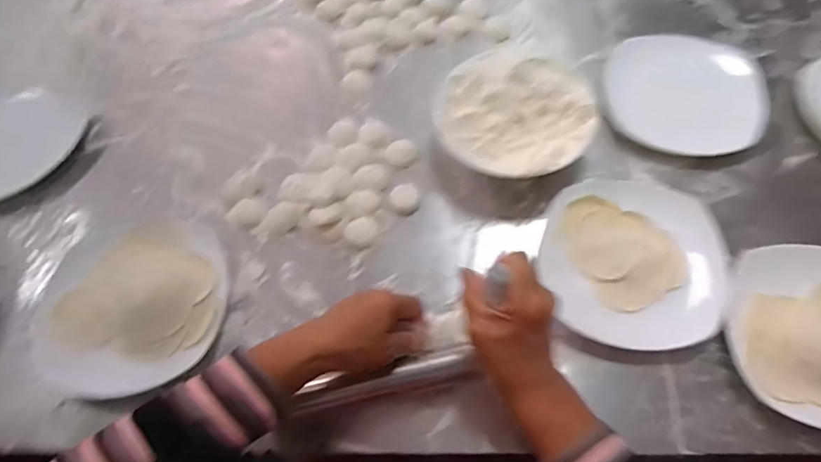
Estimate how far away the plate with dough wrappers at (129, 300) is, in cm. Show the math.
Edge pixels: (32, 316), (226, 316)
Real span: about 19.4 cm
Span in pixels = 226 - 32 = 194 px
Focal length: about 490 px
Distance from the camera = focal length * real span / span in pixels = 490 * 19.4 / 194 = 49.0 cm
